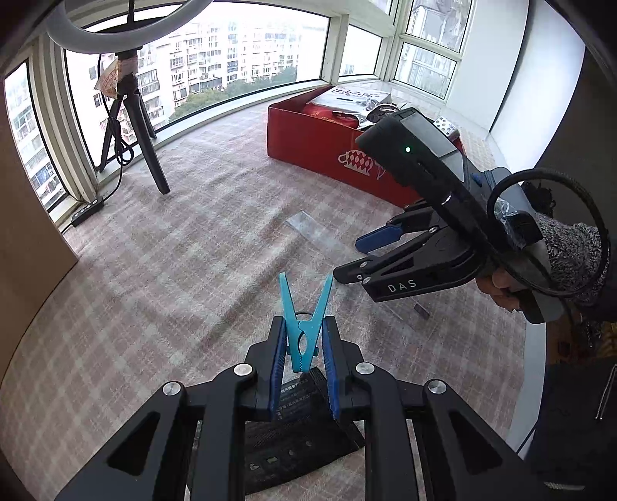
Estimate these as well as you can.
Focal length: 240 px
Quick one: depth of the surface at (444,101), in m? Leave out the unit.
Answer:
1.043
Report the depth value at the surface at (278,463). Answer in m. Leave out the unit.
Answer:
0.123
Given 0.3 meters, is the surface at (443,351) nearer the camera than that? Return a boolean.
Answer:
true
please estimate depth for the surface at (161,284)
Answer in m. Leave out the unit.
Answer:
0.210
Would you say the surface at (466,229) lies more than 0.08 meters from where the camera is? Return a boolean.
Answer:
true
What distance separates the surface at (161,284) from the surface at (194,374), in m? Leave out the unit.
Answer:
0.099
what is distance of the surface at (454,365) to the camera
Answer in m. Leave out the unit.
Answer:
0.189
